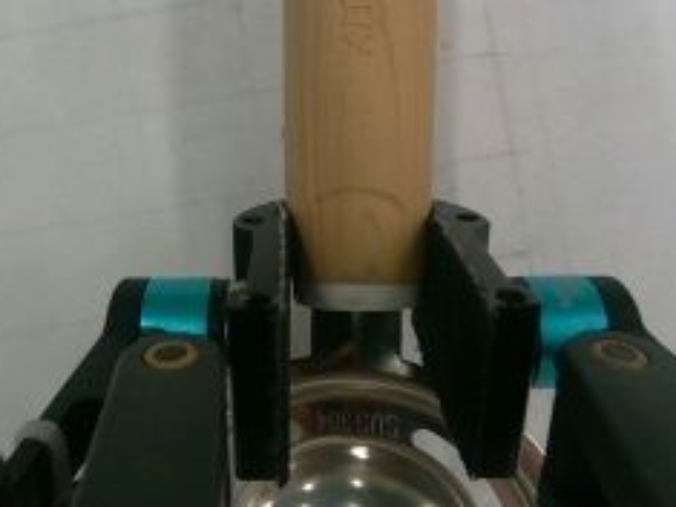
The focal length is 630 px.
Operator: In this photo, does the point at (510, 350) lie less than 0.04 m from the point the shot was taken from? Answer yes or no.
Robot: no
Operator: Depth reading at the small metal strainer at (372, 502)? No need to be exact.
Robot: Seen from the camera, the small metal strainer at (372, 502) lies at a depth of 0.08 m.
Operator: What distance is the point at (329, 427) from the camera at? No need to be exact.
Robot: The camera sees the point at (329, 427) at a depth of 0.08 m.
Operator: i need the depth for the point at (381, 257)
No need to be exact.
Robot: Along the camera's viewing axis, the point at (381, 257) is 0.08 m out.
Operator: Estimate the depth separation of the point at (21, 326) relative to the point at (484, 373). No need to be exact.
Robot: The point at (21, 326) is more remote from the camera than the point at (484, 373) by 0.05 m.
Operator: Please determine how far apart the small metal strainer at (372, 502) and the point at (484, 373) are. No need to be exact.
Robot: distance from the small metal strainer at (372, 502) to the point at (484, 373) is roughly 0.02 m
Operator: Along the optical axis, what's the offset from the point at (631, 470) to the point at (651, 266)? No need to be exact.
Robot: Taking the point at (631, 470) as the reference, the point at (651, 266) is farther away by 0.07 m.
